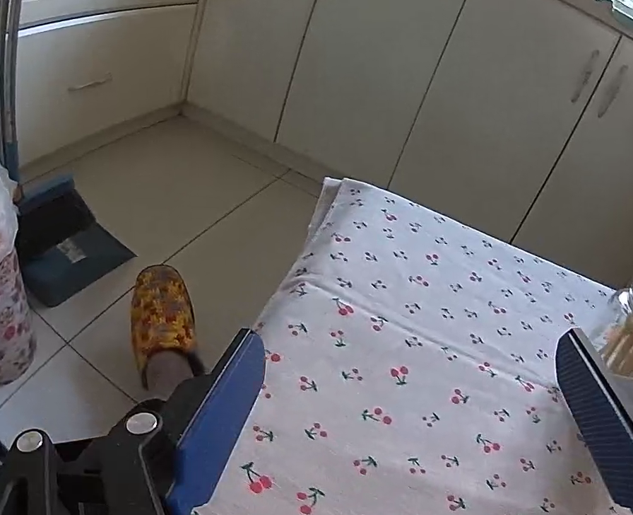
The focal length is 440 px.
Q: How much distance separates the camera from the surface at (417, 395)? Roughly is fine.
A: That's 0.28 m.
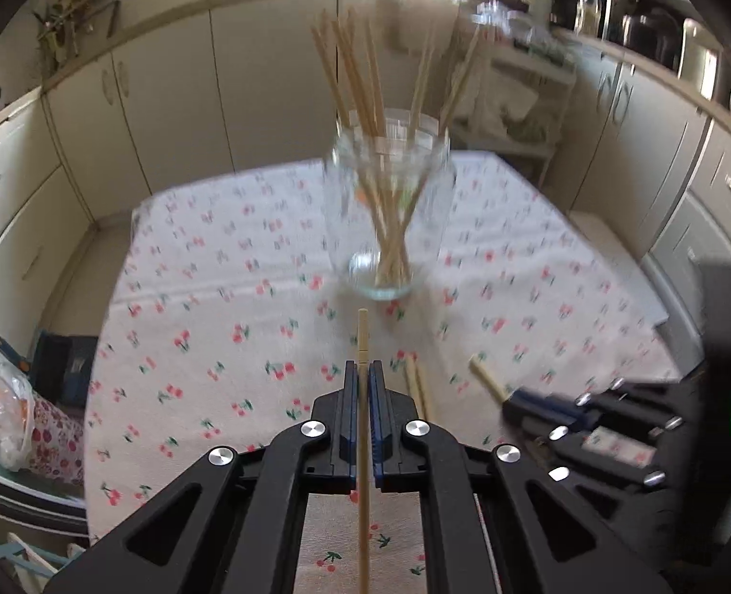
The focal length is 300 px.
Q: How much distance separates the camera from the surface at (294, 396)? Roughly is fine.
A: That's 0.17 m.
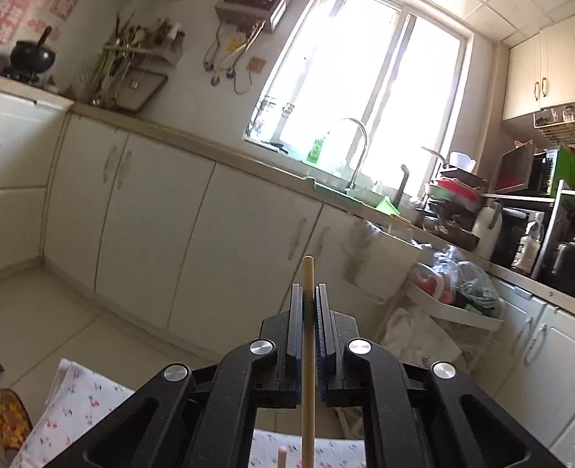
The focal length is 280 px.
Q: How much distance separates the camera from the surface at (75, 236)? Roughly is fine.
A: That's 0.90 m.
